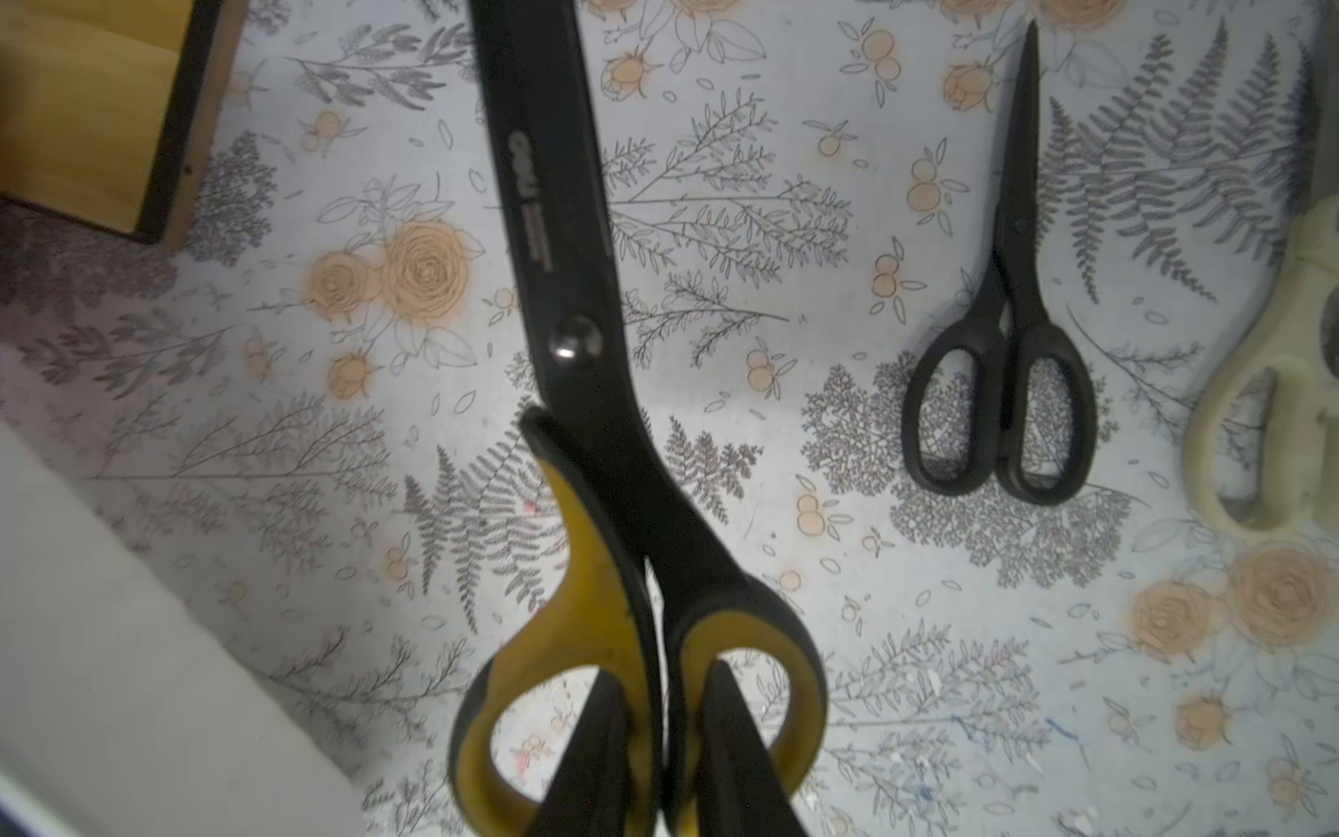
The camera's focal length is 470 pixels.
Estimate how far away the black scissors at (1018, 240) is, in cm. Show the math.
Physical span ≈ 15.2 cm
Opposite edges: (994, 471), (1038, 57)
Apparent span = √((1038 − 994)² + (471 − 57)²) = 416 px
Depth = focal length × physical span / apparent span = 470 × 15.2 / 416 = 17.2 cm
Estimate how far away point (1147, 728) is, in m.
0.18
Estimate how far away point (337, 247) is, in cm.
21.2
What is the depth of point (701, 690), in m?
0.08
